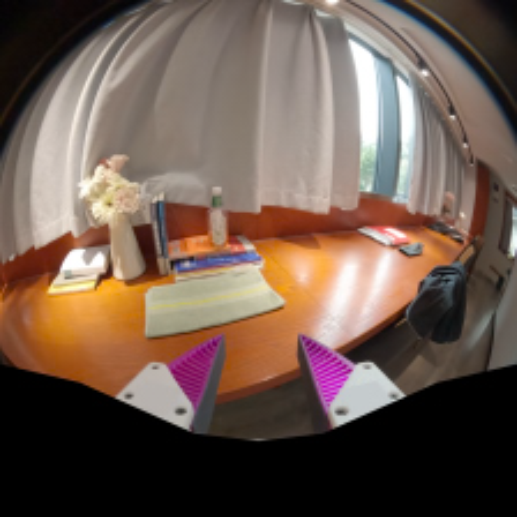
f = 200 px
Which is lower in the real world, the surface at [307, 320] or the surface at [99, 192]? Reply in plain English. The one that's lower is the surface at [307, 320].
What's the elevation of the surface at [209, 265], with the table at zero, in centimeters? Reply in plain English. Relative to the table, the height of the surface at [209, 265] is 2.6 cm.
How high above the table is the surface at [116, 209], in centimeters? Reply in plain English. Measured up from the table, the surface at [116, 209] is at 25.0 cm.
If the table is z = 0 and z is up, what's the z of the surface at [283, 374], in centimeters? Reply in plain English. Relative to the table, the height of the surface at [283, 374] is 0.0 cm.
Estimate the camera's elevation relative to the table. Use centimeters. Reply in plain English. The camera is 34.7 cm above the table.
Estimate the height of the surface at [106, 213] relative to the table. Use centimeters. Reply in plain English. The surface at [106, 213] is 24.5 cm above the table.
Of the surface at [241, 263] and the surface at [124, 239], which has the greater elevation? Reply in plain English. Of the surface at [241, 263] and the surface at [124, 239], the surface at [124, 239] is higher.
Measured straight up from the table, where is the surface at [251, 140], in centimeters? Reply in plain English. The surface at [251, 140] is 41.5 cm above the table.
